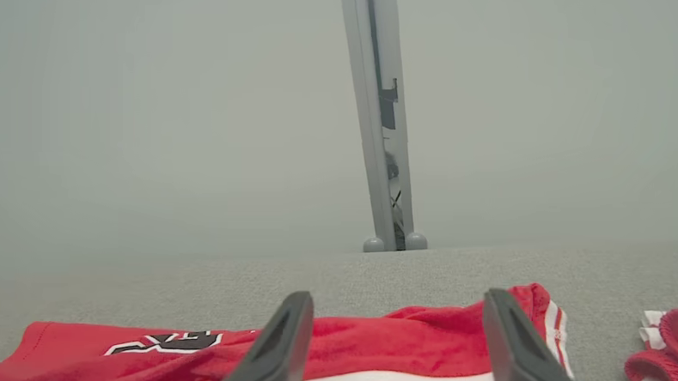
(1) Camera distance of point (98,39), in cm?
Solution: 71.7
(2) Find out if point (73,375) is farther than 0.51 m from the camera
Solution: No
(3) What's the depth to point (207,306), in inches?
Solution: 15.4
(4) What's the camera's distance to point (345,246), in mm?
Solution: 780
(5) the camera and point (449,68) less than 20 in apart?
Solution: No
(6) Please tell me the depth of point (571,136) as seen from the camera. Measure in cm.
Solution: 64.8
